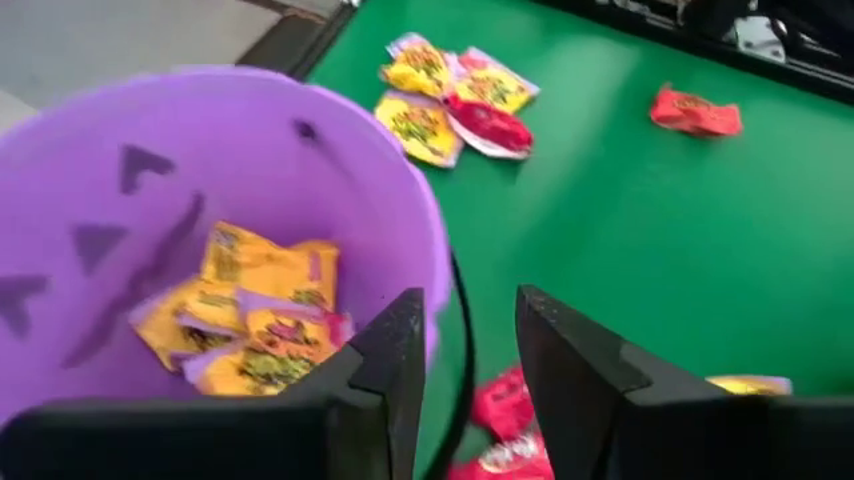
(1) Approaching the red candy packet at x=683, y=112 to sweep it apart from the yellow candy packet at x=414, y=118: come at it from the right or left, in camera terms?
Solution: left
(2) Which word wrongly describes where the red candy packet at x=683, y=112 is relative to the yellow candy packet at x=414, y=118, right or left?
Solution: left
